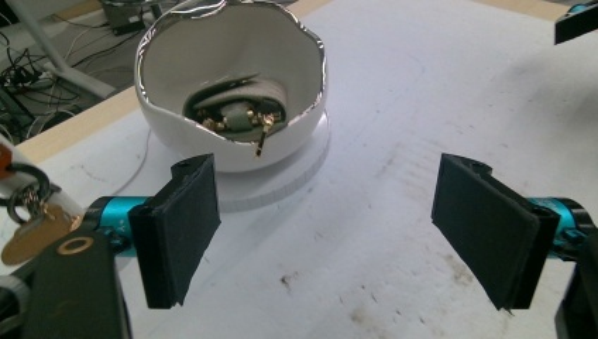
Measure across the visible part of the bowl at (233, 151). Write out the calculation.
True size ≈ 12.5 cm
Opposite edges: (136, 86), (326, 86)
Size in the image = 326 - 136 = 190 px
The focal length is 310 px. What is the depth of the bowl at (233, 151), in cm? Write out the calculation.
Depth = focal length * true size / size in the image = 310 * 12.5 / 190 = 20.4 cm
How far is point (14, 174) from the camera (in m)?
0.146
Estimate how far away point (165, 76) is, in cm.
22.5
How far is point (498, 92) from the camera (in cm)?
32.7
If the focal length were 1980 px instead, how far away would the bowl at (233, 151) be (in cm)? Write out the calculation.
Depth = focal length * true size / size in the image = 1980 * 12.5 / 190 = 130.3 cm
